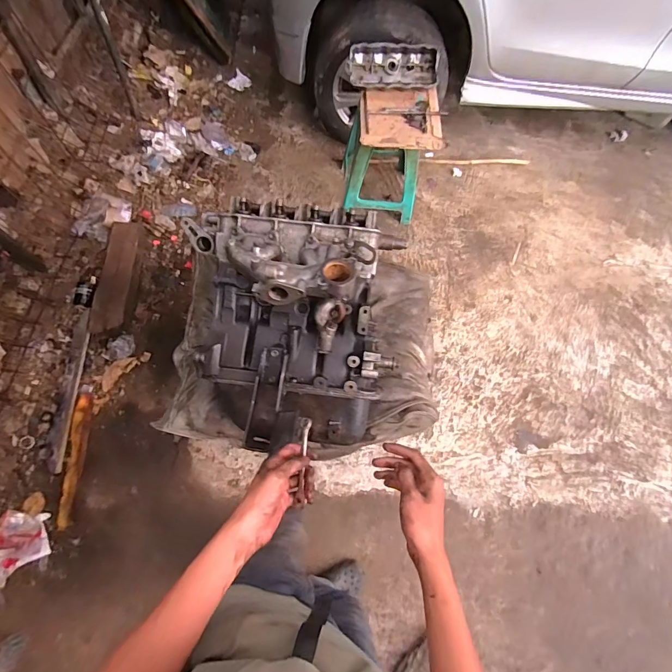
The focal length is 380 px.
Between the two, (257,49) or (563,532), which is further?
(257,49)

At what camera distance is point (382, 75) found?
4.506 ft

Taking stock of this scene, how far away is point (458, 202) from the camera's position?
1782mm

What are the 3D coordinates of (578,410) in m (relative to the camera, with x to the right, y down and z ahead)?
(0.932, 0.288, 1.468)

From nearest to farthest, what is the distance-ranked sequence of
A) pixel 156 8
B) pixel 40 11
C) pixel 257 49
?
1. pixel 40 11
2. pixel 156 8
3. pixel 257 49

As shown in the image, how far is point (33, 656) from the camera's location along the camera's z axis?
1149 mm

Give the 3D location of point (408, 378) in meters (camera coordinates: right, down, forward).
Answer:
(0.174, 0.101, 0.916)

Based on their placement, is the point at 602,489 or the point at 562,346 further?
the point at 562,346

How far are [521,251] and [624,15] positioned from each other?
2.933 feet

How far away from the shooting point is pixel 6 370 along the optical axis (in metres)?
1.249

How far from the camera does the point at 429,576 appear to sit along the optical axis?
1.390 ft

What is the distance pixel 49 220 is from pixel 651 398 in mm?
2369

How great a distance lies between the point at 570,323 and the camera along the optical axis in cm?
158.8

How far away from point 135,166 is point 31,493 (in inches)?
49.75

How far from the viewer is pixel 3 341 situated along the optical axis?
1.270 meters

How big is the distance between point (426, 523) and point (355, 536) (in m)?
0.943

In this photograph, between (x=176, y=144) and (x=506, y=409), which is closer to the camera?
(x=506, y=409)

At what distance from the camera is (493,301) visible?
1.613 metres

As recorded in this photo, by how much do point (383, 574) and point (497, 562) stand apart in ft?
1.237

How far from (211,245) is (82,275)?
38.89 inches

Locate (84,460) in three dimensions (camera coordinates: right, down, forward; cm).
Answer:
(-84.4, 41.7, 128.0)

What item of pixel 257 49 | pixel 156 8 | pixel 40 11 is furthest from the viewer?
pixel 257 49

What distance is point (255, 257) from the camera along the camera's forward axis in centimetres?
67.0
